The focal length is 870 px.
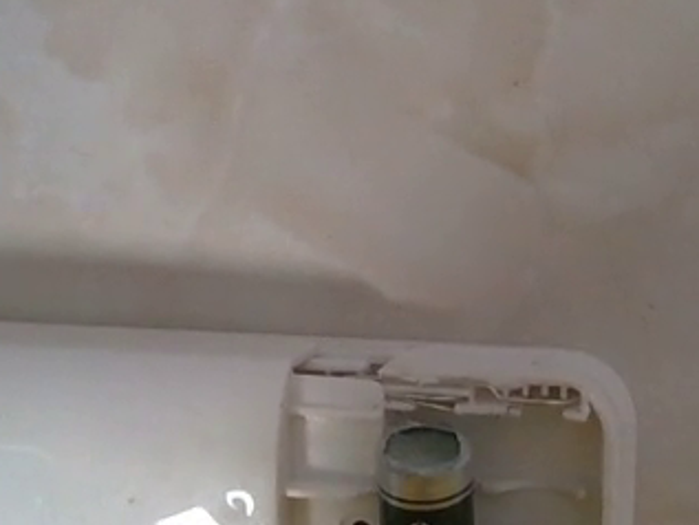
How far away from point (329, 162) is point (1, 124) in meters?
0.046

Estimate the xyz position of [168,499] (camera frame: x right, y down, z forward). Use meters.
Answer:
(-0.019, 0.026, 0.095)

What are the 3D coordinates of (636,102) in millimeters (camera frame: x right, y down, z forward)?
(31, -17, 91)

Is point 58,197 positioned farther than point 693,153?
Yes

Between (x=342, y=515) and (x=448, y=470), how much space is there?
17 millimetres

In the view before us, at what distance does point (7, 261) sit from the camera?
120mm

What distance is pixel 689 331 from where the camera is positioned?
9.2 cm

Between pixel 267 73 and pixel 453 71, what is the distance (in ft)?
0.074

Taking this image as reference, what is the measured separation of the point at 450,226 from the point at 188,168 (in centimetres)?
3.4

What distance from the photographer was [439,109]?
0.323ft

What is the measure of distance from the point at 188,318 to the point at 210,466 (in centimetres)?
2.4

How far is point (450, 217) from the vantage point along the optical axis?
9.9cm

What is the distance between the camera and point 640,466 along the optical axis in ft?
0.311

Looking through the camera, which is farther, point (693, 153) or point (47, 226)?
point (47, 226)

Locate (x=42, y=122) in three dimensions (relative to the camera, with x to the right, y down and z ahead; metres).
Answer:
(-0.039, -0.018, 0.116)

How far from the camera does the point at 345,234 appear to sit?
0.340 feet

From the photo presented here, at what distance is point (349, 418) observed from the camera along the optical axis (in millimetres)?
93

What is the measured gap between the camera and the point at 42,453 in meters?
0.099

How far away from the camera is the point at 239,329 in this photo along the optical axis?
0.110 meters
